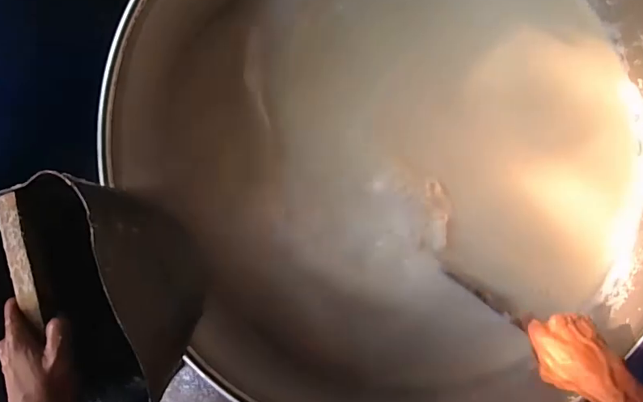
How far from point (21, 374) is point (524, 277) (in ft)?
2.232

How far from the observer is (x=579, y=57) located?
68.5cm

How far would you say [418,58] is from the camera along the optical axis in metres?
0.739

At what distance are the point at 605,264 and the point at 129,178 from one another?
729mm

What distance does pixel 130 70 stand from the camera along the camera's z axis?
0.616m

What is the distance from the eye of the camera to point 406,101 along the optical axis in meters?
0.745

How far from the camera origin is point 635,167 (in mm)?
671

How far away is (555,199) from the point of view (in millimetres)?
707

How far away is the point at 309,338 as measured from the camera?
70.5 centimetres

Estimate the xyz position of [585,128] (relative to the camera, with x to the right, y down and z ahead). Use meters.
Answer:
(0.417, -0.116, 0.691)

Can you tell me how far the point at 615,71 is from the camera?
672 millimetres

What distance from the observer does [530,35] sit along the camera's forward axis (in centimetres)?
70.0

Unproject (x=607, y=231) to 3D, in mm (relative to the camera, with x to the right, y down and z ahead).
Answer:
(454, 42, 686)

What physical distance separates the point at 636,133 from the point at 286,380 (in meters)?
0.655

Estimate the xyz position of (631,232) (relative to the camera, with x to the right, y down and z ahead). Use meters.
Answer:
(0.494, 0.043, 0.672)
